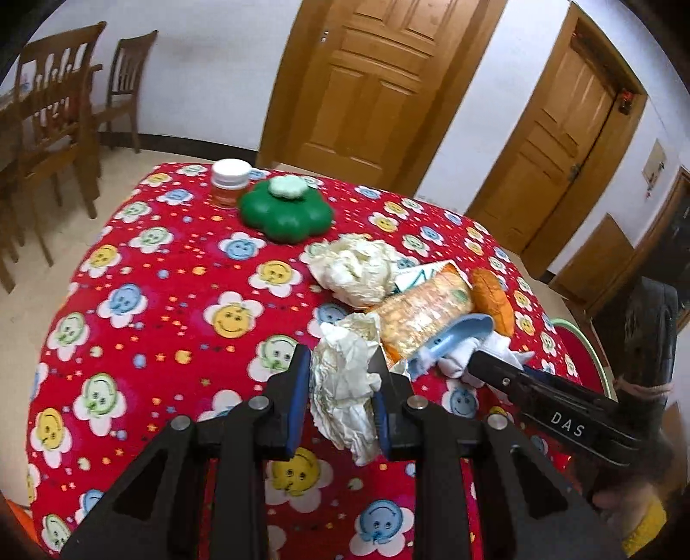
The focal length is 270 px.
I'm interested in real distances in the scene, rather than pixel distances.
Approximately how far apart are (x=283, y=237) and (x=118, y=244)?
6.20 inches

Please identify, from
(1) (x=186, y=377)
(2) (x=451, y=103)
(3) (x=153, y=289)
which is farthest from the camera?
(2) (x=451, y=103)

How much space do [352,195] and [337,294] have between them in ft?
0.649

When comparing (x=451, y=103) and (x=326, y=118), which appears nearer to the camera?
(x=451, y=103)

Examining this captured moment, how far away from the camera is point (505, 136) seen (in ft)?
3.727

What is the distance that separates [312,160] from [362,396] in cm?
176.7

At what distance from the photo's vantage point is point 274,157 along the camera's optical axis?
1502mm

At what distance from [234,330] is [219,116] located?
1642 mm

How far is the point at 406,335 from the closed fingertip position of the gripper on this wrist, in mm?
59

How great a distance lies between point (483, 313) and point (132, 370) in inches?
9.56

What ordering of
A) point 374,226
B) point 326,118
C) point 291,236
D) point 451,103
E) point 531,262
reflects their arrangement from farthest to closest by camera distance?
point 531,262 → point 326,118 → point 451,103 → point 374,226 → point 291,236

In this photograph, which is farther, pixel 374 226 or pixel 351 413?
pixel 374 226

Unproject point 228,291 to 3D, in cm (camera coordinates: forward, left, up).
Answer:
(18.1, 8.3, -0.5)

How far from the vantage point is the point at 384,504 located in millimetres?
110

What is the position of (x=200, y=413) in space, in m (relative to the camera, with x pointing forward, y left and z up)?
(0.119, 0.079, -0.071)

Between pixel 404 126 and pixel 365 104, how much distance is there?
0.912 feet

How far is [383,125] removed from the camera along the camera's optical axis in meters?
1.406

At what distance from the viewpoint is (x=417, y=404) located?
0.075 m

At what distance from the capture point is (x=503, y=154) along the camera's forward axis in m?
1.216

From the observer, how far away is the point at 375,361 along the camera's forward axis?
9.6 cm

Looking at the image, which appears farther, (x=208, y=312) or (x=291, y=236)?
(x=291, y=236)

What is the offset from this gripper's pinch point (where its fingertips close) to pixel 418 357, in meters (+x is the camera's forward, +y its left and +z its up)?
(0.038, -0.052, -0.014)

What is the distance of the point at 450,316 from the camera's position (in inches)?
7.00

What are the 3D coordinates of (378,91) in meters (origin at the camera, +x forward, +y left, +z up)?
(1.258, -0.214, 1.147)

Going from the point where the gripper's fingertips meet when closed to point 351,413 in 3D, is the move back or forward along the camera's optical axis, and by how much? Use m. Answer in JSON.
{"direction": "back", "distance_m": 0.044}

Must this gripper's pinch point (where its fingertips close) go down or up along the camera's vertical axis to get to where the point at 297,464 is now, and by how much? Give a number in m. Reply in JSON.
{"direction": "down", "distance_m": 0.062}

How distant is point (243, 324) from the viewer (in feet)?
0.549
